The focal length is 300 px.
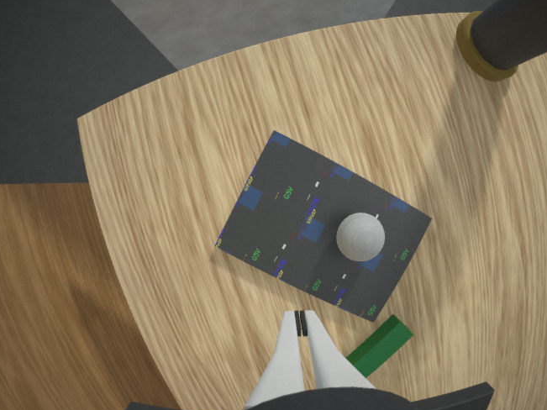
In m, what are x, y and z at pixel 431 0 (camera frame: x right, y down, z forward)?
(0.700, -0.920, 0.966)

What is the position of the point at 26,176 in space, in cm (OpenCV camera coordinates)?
(-121.1, -13.6, 108.9)

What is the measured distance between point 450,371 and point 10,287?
677mm

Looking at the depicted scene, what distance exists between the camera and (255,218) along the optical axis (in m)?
0.273

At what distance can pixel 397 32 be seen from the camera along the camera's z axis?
26.4cm

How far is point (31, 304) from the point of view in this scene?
38.0cm

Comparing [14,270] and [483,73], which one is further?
[14,270]

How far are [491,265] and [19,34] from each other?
2.142 m

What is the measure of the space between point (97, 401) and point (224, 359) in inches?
15.93

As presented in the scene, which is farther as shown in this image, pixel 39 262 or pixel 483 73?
pixel 39 262

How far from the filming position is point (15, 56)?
1049mm

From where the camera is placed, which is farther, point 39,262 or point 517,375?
point 39,262

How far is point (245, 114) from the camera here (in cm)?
27.7

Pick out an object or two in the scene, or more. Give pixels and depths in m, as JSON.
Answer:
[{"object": "book", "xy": [306, 222], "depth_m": 0.272}, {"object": "ball", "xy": [360, 237], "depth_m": 0.229}, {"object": "block", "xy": [380, 346], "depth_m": 0.267}]

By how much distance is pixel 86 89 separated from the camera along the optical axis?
1049mm

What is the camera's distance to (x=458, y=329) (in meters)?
0.285

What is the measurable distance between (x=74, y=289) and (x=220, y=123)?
50.8 cm

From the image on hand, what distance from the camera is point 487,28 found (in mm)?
209
